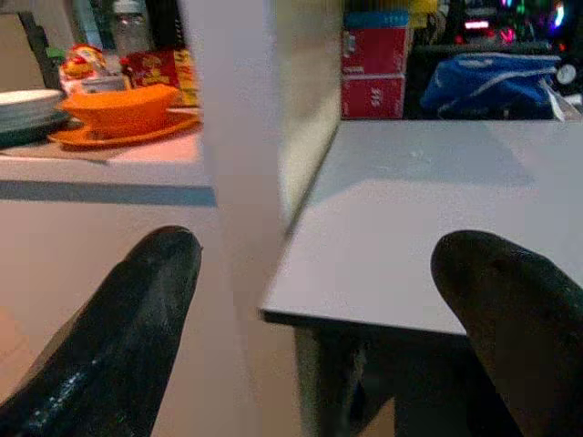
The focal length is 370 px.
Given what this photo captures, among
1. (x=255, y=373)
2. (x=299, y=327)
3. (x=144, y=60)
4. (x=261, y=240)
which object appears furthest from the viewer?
(x=144, y=60)

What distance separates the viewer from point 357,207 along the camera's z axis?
18.84 inches

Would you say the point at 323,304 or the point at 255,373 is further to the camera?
the point at 255,373

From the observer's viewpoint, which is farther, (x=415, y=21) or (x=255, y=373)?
(x=415, y=21)

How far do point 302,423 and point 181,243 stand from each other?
690 mm

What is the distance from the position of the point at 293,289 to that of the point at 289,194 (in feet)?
0.489

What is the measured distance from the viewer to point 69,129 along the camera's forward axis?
24.71 inches

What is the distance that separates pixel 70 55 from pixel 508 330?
103.9cm

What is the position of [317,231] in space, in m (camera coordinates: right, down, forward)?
(0.030, 0.020, 0.427)

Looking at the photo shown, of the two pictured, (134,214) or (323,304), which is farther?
(134,214)

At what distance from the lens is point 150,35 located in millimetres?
918

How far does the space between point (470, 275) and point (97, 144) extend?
1.837 ft

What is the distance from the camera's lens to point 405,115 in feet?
3.068

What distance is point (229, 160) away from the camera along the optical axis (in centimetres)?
42.0

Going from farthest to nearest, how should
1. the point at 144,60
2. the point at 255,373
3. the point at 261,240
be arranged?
the point at 144,60
the point at 255,373
the point at 261,240

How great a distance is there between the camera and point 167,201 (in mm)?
492

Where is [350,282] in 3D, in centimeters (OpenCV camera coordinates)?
(5.5, 6.4, 34.5)

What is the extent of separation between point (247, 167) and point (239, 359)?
0.363 metres

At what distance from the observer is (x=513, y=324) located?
0.073 meters

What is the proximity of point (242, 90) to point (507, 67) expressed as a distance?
0.766 meters

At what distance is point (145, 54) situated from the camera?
79.7cm

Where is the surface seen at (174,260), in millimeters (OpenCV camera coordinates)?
(-26, 10, 83)

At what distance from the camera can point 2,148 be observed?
0.571 m
